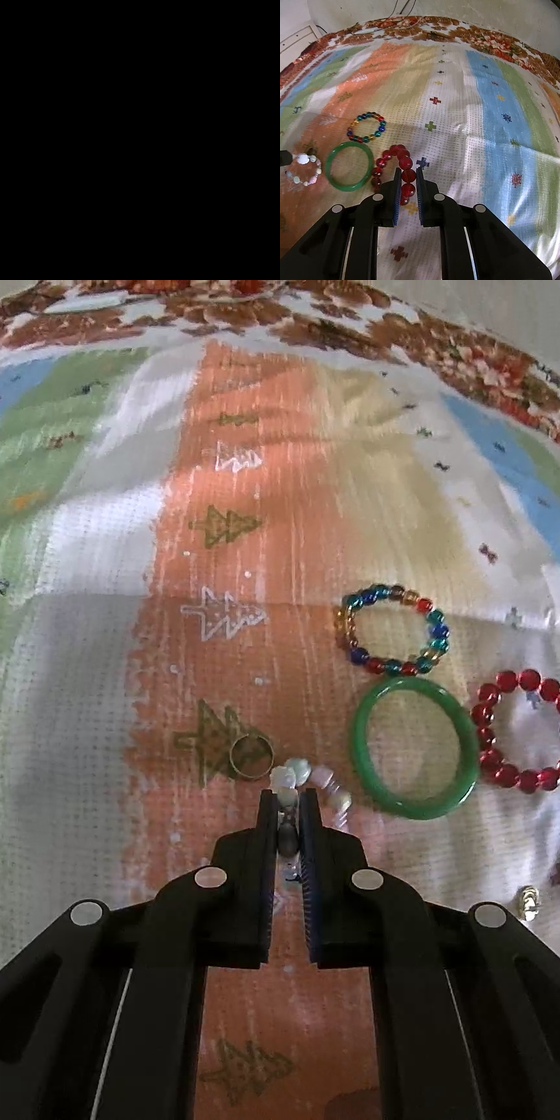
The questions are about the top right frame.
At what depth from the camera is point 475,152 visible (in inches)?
6.72

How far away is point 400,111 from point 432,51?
0.291 meters

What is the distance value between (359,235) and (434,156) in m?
0.134

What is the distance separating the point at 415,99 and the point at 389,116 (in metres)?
0.058

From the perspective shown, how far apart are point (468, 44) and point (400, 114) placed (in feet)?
1.602

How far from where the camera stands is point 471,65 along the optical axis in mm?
317

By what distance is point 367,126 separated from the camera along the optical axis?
0.638ft

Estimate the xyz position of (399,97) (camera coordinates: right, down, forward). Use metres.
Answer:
(-0.035, -0.077, 0.228)

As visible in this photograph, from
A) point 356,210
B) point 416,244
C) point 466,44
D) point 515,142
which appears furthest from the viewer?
point 466,44

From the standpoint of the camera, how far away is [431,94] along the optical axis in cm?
23.1

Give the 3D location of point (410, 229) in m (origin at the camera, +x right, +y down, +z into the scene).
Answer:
(-0.008, 0.098, 0.121)

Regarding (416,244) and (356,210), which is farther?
(416,244)

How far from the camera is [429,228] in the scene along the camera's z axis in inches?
4.81

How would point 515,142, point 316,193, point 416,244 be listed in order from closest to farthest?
point 416,244
point 316,193
point 515,142

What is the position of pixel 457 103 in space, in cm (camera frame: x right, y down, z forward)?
(6.6, -6.2, 21.8)

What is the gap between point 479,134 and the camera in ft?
0.607

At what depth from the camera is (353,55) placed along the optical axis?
14.32 inches

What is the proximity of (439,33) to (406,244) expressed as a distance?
72.4 centimetres

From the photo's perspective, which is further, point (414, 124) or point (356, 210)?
point (414, 124)

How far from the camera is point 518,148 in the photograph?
17.5 cm

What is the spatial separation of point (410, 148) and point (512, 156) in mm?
157

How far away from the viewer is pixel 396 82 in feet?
0.849
